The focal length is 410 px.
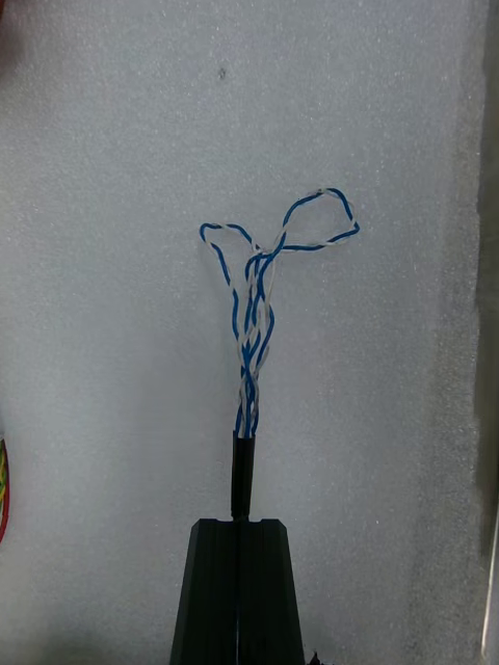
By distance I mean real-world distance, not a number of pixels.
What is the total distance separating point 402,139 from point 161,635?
18.8 centimetres

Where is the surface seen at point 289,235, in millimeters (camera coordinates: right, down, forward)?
(15, -29, 124)

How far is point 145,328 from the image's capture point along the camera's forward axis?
133 mm

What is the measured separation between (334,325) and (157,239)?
0.061m

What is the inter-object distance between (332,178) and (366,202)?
0.040 ft

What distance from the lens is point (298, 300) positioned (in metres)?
0.127

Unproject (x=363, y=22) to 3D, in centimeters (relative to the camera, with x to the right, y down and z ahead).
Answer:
(3.4, -8.6, 11.3)

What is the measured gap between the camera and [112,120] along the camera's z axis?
0.124 metres

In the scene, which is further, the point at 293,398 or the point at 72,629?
the point at 72,629

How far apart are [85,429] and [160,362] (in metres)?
0.037

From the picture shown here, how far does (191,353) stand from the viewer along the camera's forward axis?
0.435 feet

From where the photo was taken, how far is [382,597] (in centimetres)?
14.1

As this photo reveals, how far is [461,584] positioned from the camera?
0.138 m

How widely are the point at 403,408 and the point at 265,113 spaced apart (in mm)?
99

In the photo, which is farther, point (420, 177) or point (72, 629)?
point (72, 629)

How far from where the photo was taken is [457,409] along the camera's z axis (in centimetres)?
12.8

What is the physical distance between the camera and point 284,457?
0.136 metres

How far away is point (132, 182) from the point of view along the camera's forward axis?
12.6 centimetres

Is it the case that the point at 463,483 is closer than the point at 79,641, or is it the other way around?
the point at 463,483

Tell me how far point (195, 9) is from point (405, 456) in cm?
15.0

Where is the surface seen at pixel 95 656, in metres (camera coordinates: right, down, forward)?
(-0.055, 0.124, 0.155)
